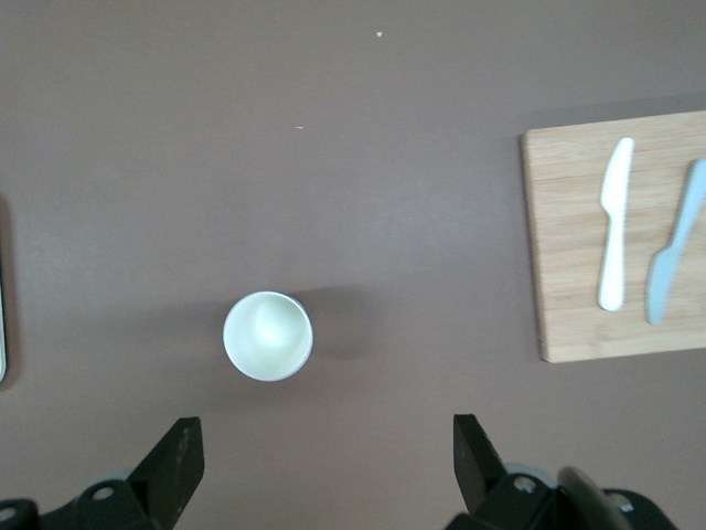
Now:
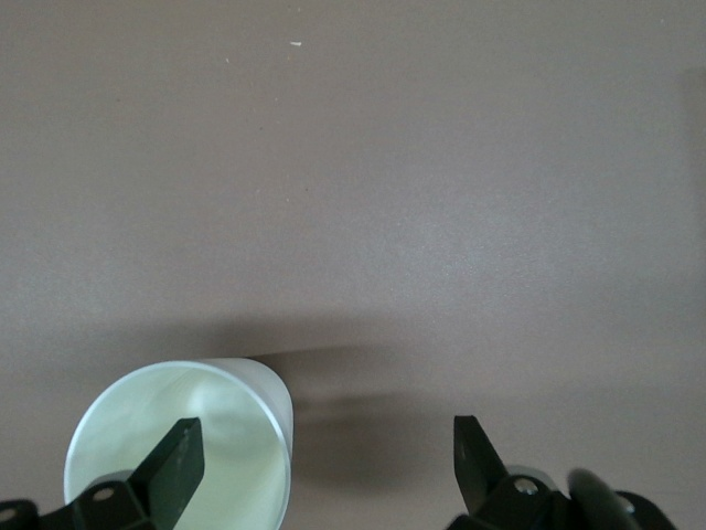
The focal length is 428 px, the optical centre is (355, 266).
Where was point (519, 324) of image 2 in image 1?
[420, 272]
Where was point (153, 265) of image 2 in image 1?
[233, 250]
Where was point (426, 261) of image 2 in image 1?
[372, 242]
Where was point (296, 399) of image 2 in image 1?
[310, 314]
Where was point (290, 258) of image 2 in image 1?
[303, 244]
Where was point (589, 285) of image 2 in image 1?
[455, 251]
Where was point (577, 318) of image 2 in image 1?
[449, 268]
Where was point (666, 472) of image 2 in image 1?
[492, 341]
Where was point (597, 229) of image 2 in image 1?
[459, 222]
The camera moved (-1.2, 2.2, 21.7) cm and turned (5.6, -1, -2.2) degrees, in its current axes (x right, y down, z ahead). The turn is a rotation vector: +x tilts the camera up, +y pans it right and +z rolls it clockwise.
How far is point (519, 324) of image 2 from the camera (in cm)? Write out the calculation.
In image 1: (420, 272)
Lens distortion: small
Corrected for the turn = (420, 272) rotated by (-5.6, 1, 2.2) degrees = (427, 317)
Disparity in x = 427 − 519 = -92 px
Pixels from centre = 427 − 355 = 72 px
Depth = (focal length × move right − pixels from centre × move ahead) ÷ disparity = (428 × (-1.2) − 72 × 21.7) ÷ (-92) = (-513.6 − 1562.4) ÷ (-92) = -2076 ÷ (-92) = 22.6 cm
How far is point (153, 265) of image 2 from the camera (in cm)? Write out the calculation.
In image 1: (233, 250)
Lens distortion: small
Corrected for the turn = (233, 250) rotated by (-5.6, 1, 2.2) degrees = (241, 287)
Disparity in x = 241 − 153 = 88 px
Pixels from centre = 241 − 355 = -114 px
Depth = (focal length × move right − pixels from centre × move ahead) ÷ disparity = (428 × (-1.2) − (-114) × 21.7) ÷ 88 = (-513.6 − (-2473.8)) ÷ 88 = 1960.2 ÷ 88 = 22.3 cm
